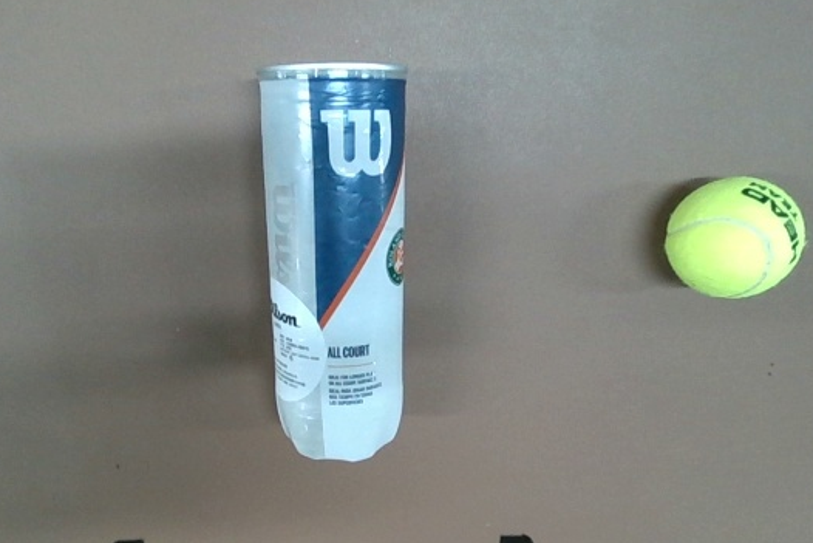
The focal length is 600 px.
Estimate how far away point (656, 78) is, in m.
0.334
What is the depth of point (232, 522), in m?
0.435
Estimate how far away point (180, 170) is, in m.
0.352
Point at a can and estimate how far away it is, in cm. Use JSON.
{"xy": [331, 116], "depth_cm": 27.3}
